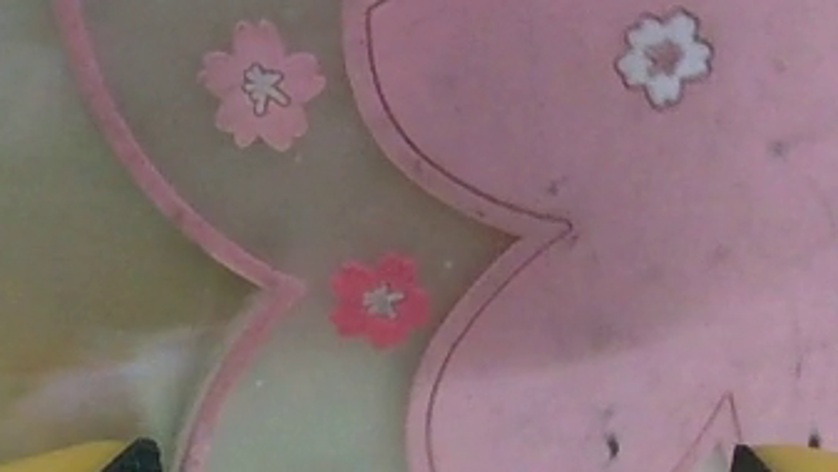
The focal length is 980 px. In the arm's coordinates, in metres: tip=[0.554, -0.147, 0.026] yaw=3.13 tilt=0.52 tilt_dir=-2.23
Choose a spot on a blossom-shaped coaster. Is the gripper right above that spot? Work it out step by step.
Blossom-shaped coaster: pixel (719, 73)
Going straight down, the gripper lands at: (420, 403)
Offset right in the picture ≈ 0.035 m
Offset up in the picture ≈ 0.034 m
Picture right, in the arm's axes = (cos(yaw), sin(yaw)) = (cos(3.13), sin(3.13)) = (-1.000, 0.012)
Picture up, in the arm's axes = (-sin(yaw), cos(yaw)) = (-0.012, -1.000)
Move = offset right * picture right + offset up * picture up = 0.035 * (-1.000, 0.012) + 0.034 * (-0.012, -1.000) = (-0.035, -0.034) m
Goal = tip + move = (0.554, -0.147) + (-0.035, -0.034) = (0.519, -0.181) m
Distance to move = sqrt((-0.035)^2 + (-0.034)^2) = 0.049 m
Lined up (within 0.02 m)? 0.049 >= 0.02, so no
